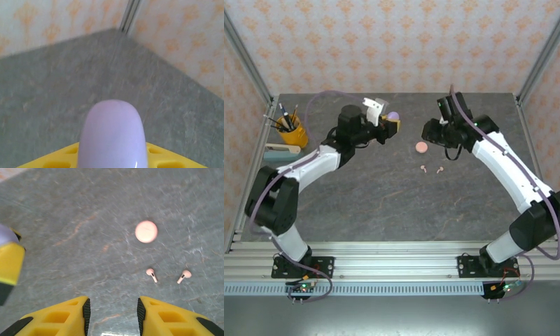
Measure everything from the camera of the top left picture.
[request] How much more distant from the viewpoint is the spot at pixel (101,98) than the spot at pixel (7,153)? Roughly is fine.
[reply] 144mm
[request] How much more distant from the viewpoint is the spot at pixel (176,144) than the spot at pixel (180,167)? Roughly is fine.
[reply] 337mm
[request] How much more distant from the viewpoint is the spot at pixel (75,100) than the lilac case at (111,130)? Roughly is fine.
[reply] 341mm
